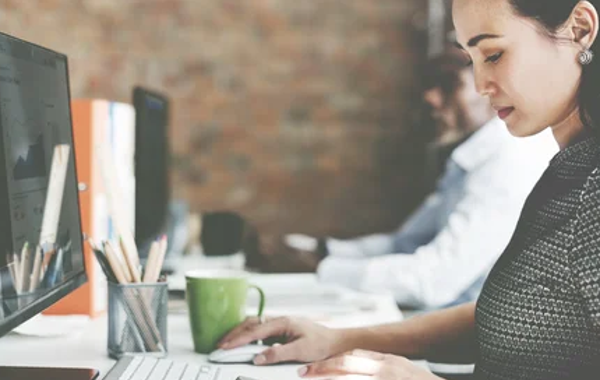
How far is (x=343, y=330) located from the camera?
1.25m

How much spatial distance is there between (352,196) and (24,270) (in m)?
2.78

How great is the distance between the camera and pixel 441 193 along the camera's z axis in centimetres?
284

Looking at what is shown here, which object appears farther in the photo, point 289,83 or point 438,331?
point 289,83

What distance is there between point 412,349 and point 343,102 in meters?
2.47

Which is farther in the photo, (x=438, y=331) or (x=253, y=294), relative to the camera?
(x=253, y=294)

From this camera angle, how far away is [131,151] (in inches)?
70.4

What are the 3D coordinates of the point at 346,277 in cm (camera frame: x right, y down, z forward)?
(12, 23, 201)

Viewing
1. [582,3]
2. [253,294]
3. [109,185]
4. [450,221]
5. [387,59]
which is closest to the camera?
[582,3]

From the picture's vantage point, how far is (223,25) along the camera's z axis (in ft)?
11.9

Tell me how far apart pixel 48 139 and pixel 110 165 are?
177 mm

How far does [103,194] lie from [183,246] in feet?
4.11

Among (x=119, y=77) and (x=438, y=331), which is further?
(x=119, y=77)

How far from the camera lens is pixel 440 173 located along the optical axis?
3277 mm

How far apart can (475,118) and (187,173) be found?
62.4 inches

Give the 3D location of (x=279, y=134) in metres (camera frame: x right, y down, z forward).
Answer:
(-0.10, -0.26, 3.67)

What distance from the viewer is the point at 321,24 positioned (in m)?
3.63

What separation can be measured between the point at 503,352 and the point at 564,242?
0.57ft

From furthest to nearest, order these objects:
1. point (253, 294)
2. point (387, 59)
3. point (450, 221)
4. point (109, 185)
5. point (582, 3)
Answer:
1. point (387, 59)
2. point (450, 221)
3. point (253, 294)
4. point (109, 185)
5. point (582, 3)

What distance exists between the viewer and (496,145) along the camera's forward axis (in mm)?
2186

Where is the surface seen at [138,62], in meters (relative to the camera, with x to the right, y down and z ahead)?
(-0.76, -0.60, 3.64)

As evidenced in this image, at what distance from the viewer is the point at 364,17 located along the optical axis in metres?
3.64

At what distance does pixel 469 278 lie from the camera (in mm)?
2103
